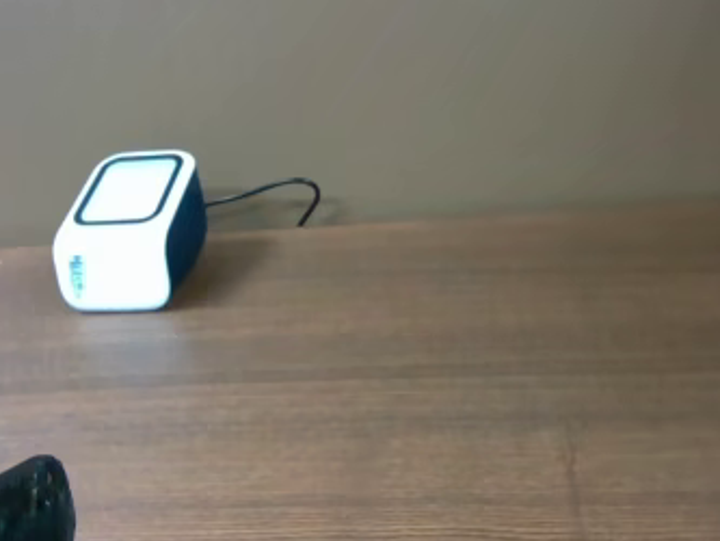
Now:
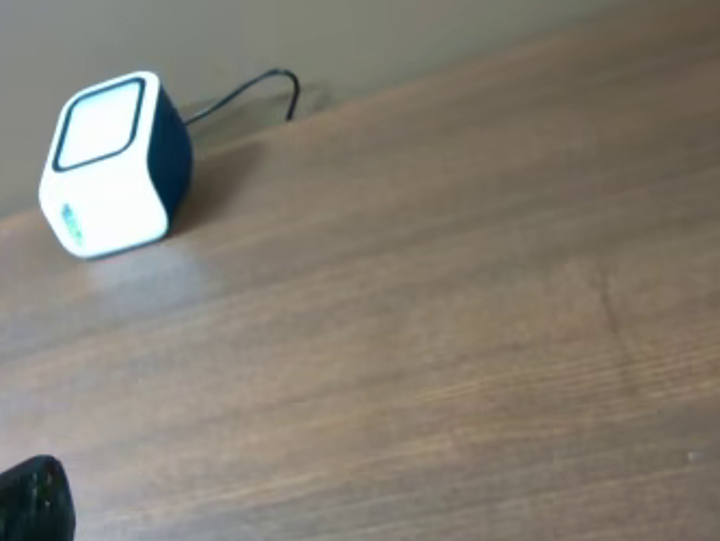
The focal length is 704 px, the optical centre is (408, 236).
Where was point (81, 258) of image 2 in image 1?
[75, 309]
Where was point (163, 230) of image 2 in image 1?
[162, 302]
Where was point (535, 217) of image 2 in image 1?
[517, 378]
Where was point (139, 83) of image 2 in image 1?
[176, 160]
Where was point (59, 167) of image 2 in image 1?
[80, 220]
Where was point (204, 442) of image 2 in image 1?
[166, 525]
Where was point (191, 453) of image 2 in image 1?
[151, 533]
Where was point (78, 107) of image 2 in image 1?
[112, 167]
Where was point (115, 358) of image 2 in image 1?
[91, 418]
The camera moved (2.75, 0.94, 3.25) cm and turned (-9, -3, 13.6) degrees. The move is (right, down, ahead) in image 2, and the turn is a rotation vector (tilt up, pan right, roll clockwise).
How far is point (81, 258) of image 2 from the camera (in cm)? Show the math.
Match in image 1: (75, 309)
Lens distortion: small
Without the rotation = (75, 309) rotated by (9, 3, -13.6) degrees = (135, 268)
Shift in x = 135 − 81 = 54 px
Pixels from centre = 135 − 408 = -273 px
Depth = (focal length × move right − pixels from centre × move ahead) ÷ shift = (704 × 2.75 − (-273) × 3.25) ÷ 54 = (1936 − (-887.25)) ÷ 54 = 2823.25 ÷ 54 = 52.3 cm
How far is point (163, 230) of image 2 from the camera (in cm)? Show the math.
Match in image 1: (162, 302)
Lens distortion: small
Without the rotation = (162, 302) rotated by (9, 3, -13.6) degrees = (213, 242)
Shift in x = 213 − 163 = 50 px
Pixels from centre = 213 − 408 = -195 px
Depth = (focal length × move right − pixels from centre × move ahead) ÷ shift = (704 × 2.75 − (-195) × 3.25) ÷ 50 = (1936 − (-633.75)) ÷ 50 = 2569.75 ÷ 50 = 51.4 cm
